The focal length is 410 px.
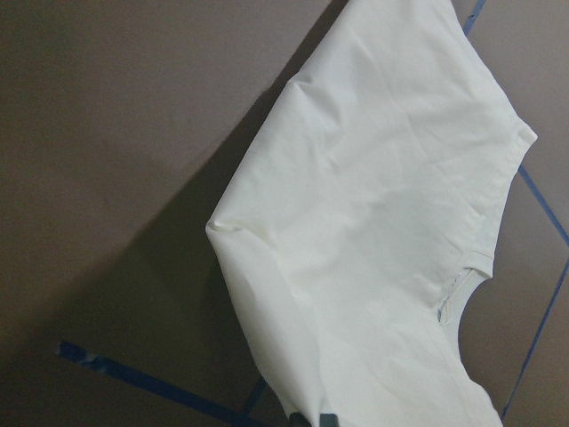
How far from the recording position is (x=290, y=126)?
31.1 cm

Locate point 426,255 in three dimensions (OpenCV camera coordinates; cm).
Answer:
(13.3, 3.7, 38.9)

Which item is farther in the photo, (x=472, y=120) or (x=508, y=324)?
(x=508, y=324)

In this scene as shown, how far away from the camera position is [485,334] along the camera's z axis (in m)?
0.42

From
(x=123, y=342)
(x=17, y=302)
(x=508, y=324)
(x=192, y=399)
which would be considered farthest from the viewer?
(x=508, y=324)

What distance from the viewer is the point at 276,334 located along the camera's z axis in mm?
225

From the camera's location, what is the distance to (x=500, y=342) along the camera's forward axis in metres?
0.44

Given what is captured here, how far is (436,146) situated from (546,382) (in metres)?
0.32

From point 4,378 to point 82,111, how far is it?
0.14 metres

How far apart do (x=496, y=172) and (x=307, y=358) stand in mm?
312

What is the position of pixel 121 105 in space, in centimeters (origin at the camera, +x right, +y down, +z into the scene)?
(-9.3, -6.3, 23.4)

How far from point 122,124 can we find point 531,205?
45.7cm

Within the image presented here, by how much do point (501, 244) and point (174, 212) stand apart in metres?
0.36

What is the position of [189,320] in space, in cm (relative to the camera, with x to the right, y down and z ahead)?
(-5.8, 6.4, 25.2)

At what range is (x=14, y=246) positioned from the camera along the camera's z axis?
0.21 m

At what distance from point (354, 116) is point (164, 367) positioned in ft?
0.71

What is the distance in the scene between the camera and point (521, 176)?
0.47 m

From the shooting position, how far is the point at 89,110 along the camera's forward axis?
226 millimetres

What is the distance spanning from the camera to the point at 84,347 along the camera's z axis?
224 mm

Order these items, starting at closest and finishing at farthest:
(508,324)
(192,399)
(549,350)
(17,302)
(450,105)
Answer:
1. (17,302)
2. (192,399)
3. (450,105)
4. (508,324)
5. (549,350)

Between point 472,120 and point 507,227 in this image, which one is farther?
point 507,227

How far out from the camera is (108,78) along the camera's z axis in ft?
0.76

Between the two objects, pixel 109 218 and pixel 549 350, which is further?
pixel 549 350
